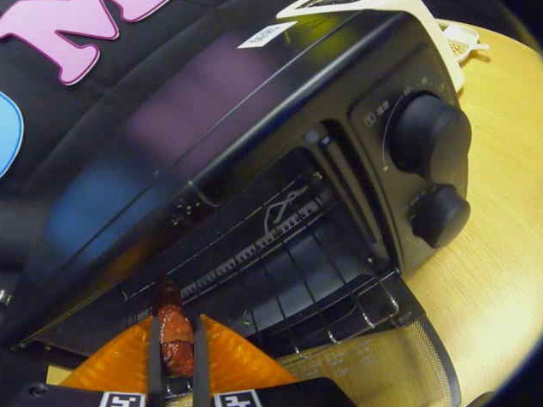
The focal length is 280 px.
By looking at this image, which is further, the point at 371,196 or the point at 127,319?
the point at 127,319

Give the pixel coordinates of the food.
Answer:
(176, 335)

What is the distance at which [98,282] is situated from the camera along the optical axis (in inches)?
3.73

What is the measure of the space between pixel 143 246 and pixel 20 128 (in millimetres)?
608

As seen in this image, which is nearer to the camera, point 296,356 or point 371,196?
point 371,196

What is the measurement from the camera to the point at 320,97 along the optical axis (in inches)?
3.01

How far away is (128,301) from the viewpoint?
24.2 centimetres

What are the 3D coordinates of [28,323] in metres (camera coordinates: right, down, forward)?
(-0.135, 0.086, 0.104)

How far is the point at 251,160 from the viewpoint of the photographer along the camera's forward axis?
0.08 metres

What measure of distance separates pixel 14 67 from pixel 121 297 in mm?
587

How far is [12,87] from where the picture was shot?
1.144 ft

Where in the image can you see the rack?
[277,262]

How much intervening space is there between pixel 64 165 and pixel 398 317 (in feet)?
2.16

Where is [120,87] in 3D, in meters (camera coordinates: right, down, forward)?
(-0.287, -0.280, 0.467)

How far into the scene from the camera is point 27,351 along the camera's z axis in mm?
117

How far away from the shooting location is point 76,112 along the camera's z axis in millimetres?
449

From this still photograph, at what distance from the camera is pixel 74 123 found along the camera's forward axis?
1.504 feet

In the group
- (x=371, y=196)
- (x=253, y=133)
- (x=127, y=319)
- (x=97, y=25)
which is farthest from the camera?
(x=97, y=25)

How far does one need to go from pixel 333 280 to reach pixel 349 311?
33 millimetres

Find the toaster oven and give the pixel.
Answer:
(303, 168)
